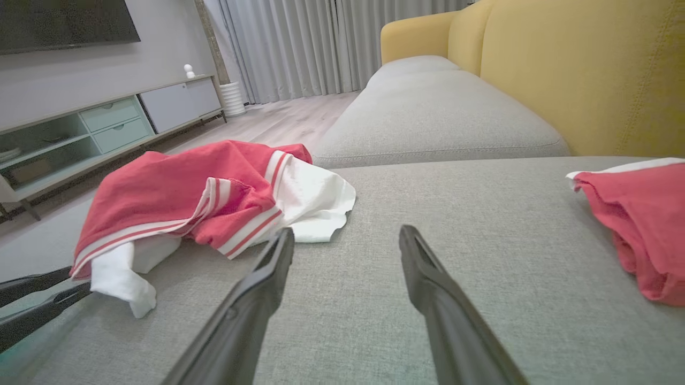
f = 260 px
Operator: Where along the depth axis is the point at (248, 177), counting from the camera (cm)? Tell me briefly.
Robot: The range from the camera to the point at (248, 177) is 25.4 cm.
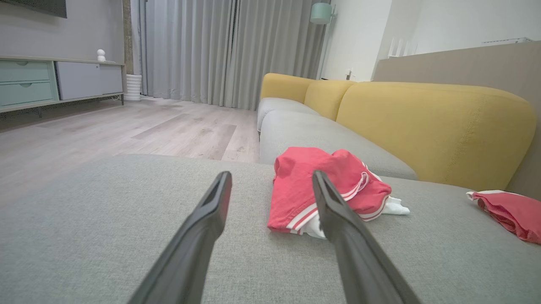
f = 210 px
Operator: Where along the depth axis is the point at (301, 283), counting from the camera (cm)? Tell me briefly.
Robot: The range from the camera to the point at (301, 283) is 21.4 cm.
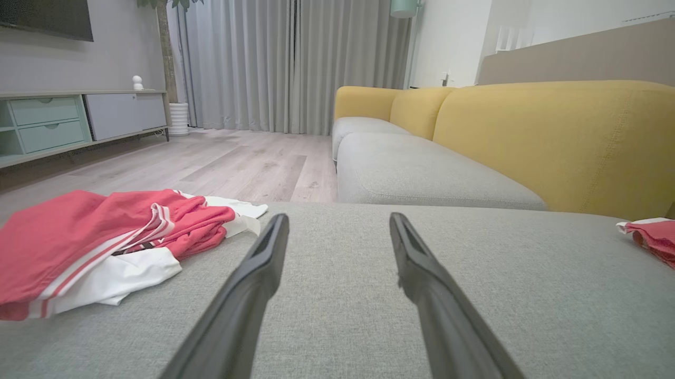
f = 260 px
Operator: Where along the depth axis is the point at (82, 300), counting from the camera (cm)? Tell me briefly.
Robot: The range from the camera to the point at (82, 300) is 22.0 cm.
